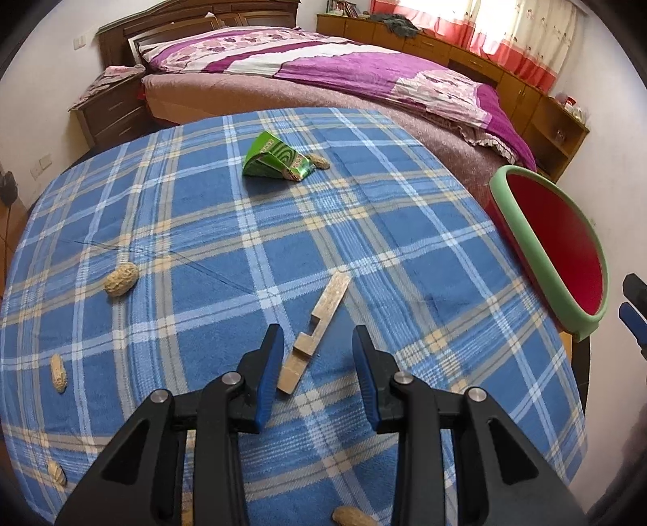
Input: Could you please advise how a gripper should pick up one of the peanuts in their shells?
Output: Please close the gripper gently around it, as the shell could crack under too much force.
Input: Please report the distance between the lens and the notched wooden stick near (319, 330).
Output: 0.128 metres
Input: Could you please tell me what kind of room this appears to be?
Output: It appears to be a bedroom, with a bed, a bedside cabinet and a curtained window.
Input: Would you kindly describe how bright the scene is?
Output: Bright and evenly lit
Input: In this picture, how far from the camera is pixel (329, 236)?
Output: 0.176 metres
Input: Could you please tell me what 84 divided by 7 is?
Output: 84 divided by 7 is 12.
